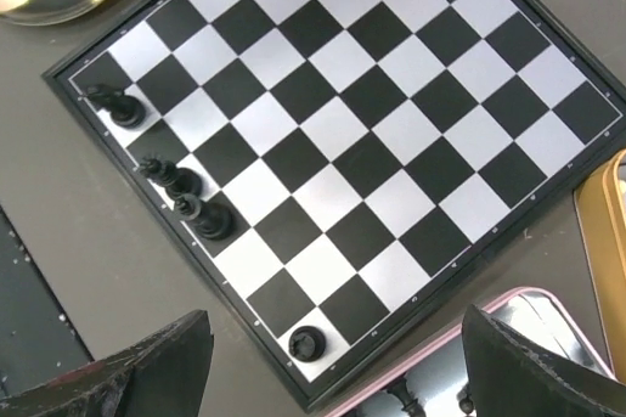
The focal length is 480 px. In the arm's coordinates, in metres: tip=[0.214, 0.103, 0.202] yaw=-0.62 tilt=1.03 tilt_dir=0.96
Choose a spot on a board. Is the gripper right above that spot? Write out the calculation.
Board: pixel (383, 118)
Going straight down, the gripper lands at: (345, 326)
Offset right in the picture ≈ 0.025 m
Offset up in the picture ≈ 0.146 m
Picture right, in the arm's axes = (cos(yaw), sin(yaw)) = (cos(-0.62), sin(-0.62)) = (0.814, -0.581)
Picture up, in the arm's axes = (-sin(yaw), cos(yaw)) = (0.581, 0.814)
Move = offset right * picture right + offset up * picture up = 0.025 * (0.814, -0.581) + 0.146 * (0.581, 0.814) = (0.105, 0.104) m
Goal = tip + move = (0.214, 0.103) + (0.105, 0.104) = (0.319, 0.207) m
Distance to move = sqrt(0.105^2 + 0.104^2) = 0.148 m
Lined up (within 0.02 m)? 0.148 >= 0.02, so no
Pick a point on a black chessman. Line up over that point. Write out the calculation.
Black chessman: pixel (127, 112)
Going straight down, the gripper lands at: (345, 326)
Offset right in the picture ≈ -0.155 m
Offset up in the picture ≈ 0.148 m
Picture right, in the arm's axes = (cos(yaw), sin(yaw)) = (cos(-0.62), sin(-0.62)) = (0.814, -0.581)
Picture up, in the arm's axes = (-sin(yaw), cos(yaw)) = (0.581, 0.814)
Move = offset right * picture right + offset up * picture up = -0.155 * (0.814, -0.581) + 0.148 * (0.581, 0.814) = (-0.040, 0.211) m
Goal = tip + move = (0.214, 0.103) + (-0.040, 0.211) = (0.174, 0.314) m
Distance to move = sqrt((-0.040)^2 + 0.211^2) = 0.215 m
Lined up before moving (within 0.02 m)? 0.215 >= 0.02, so no
